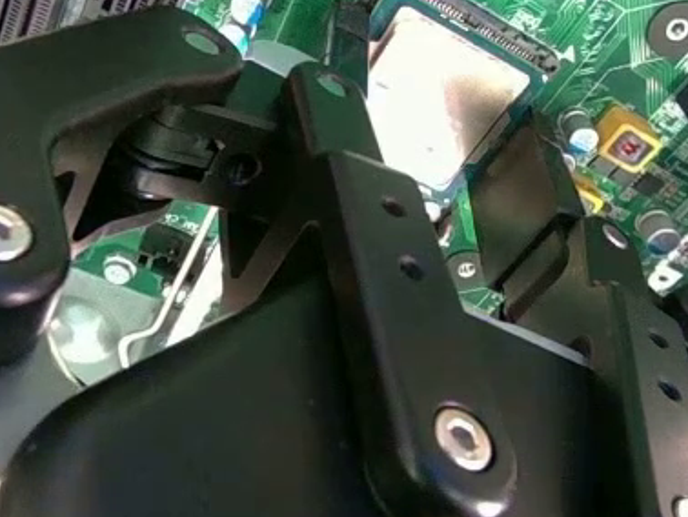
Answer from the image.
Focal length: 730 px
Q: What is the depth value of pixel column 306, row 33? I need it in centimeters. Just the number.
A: 14.3
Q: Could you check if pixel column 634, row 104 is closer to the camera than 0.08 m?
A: No.
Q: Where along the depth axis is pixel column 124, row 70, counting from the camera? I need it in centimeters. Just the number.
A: 9.5
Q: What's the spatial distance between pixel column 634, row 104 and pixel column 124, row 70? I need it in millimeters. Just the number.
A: 107
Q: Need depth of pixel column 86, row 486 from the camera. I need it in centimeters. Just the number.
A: 5.7
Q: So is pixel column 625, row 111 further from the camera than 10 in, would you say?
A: No.
